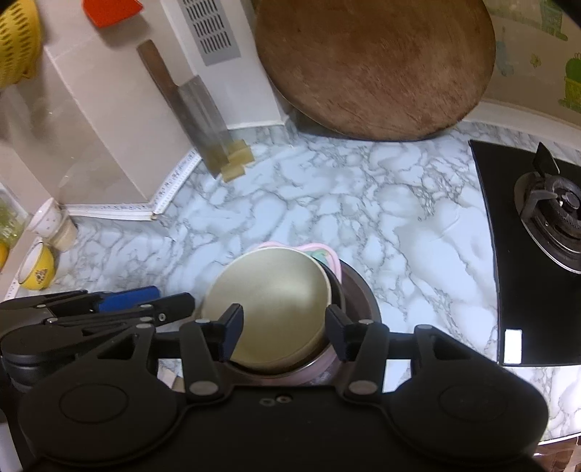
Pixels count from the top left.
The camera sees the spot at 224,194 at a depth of 468 millimetres.
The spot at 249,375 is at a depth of 190 millimetres.
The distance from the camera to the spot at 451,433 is 36 millimetres.
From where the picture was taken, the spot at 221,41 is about 353 millimetres away.
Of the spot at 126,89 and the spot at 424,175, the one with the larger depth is the spot at 424,175.
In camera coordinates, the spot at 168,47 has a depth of 345 millimetres.
